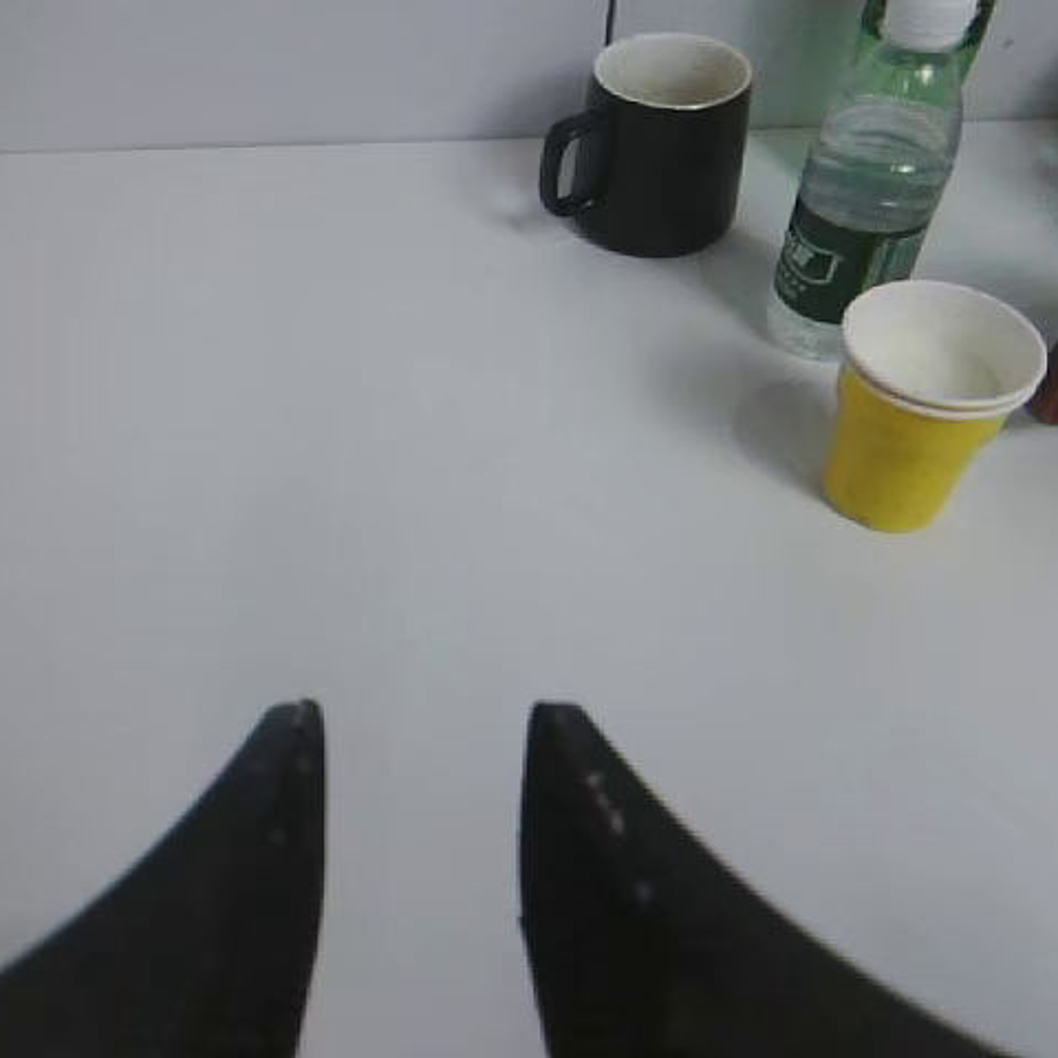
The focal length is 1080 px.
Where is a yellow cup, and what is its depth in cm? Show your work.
Pixel: (931, 402)
Edges: (920, 527), (952, 284)
Size in pixels = √((952 - 920)² + (527 - 284)²) = 245 px
Physical size ≈ 9.8 cm
Depth = focal length · physical size / size in pixels = 1080 · 9.8 / 245 = 43.2 cm
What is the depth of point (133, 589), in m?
0.44
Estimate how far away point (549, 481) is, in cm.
47.7
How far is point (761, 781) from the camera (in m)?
0.38
